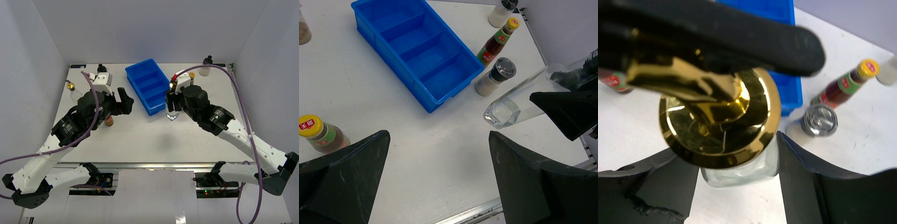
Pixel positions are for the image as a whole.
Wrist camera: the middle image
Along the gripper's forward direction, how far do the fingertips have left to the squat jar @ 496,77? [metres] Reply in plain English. 0.317 m from the fingertips.
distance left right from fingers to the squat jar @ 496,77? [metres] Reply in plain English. Looks like 0.145 m right.
